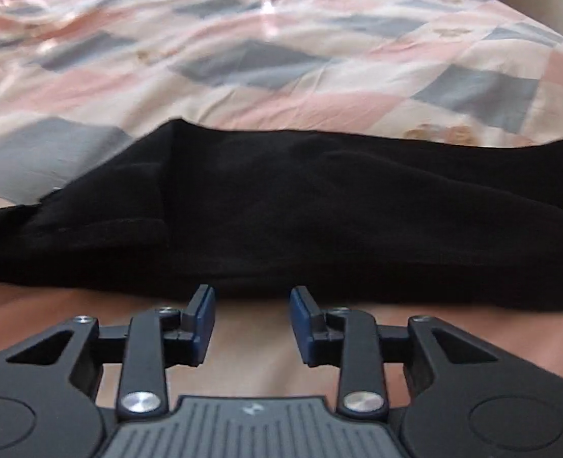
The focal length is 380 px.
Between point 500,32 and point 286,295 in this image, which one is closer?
point 286,295

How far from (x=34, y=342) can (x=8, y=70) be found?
54.6cm

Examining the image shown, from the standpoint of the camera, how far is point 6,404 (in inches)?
1.98

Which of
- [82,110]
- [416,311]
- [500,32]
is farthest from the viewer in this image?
[500,32]

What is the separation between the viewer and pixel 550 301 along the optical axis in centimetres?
18.1

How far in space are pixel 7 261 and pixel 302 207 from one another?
7.17 inches

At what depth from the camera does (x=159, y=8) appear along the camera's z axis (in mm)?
575

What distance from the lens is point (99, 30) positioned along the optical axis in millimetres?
501

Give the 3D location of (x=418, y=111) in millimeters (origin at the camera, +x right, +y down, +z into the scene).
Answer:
(136, -112, 343)

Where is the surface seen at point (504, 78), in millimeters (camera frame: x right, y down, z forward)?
(298, -189, 408)

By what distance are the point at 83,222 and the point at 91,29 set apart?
1.620ft

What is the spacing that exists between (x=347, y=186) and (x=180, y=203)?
10.7 centimetres

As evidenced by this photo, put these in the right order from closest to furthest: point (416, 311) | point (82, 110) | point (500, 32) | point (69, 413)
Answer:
point (69, 413) → point (416, 311) → point (82, 110) → point (500, 32)

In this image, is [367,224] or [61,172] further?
[61,172]

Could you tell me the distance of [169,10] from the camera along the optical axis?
22.40 inches

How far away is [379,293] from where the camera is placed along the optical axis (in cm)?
19.3

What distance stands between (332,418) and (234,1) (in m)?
0.73

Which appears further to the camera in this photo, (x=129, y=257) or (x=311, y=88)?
(x=311, y=88)

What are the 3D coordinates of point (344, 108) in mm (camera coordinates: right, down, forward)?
(61, -113, 345)

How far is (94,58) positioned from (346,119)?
353 millimetres

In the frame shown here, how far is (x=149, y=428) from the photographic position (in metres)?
0.05

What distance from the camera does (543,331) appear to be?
0.564 feet

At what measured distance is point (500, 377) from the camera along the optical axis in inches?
2.52
